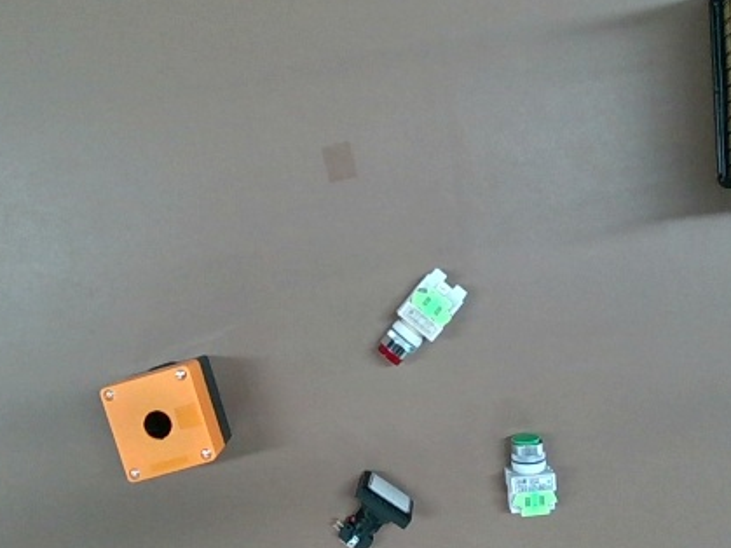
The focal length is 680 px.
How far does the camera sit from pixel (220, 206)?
Around 566 mm.
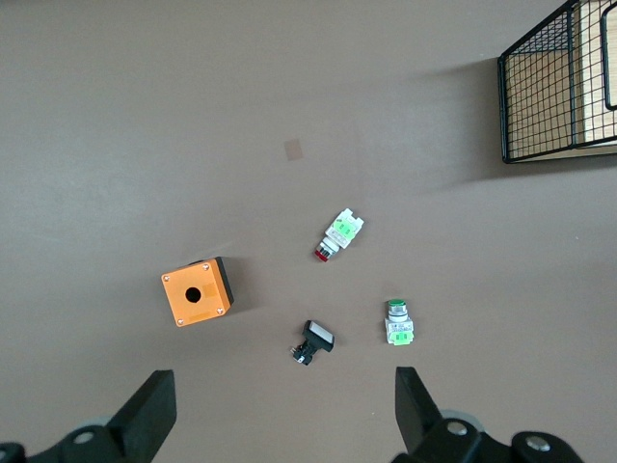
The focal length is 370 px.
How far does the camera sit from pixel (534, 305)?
Around 580 mm.
